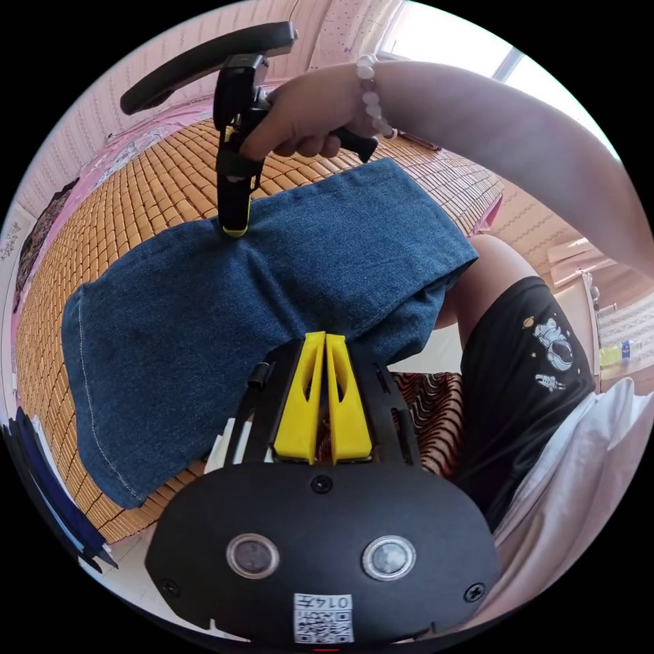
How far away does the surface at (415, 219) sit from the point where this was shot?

~0.206 m

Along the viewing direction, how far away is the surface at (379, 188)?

~0.207 m

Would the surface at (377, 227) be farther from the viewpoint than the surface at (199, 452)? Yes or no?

yes

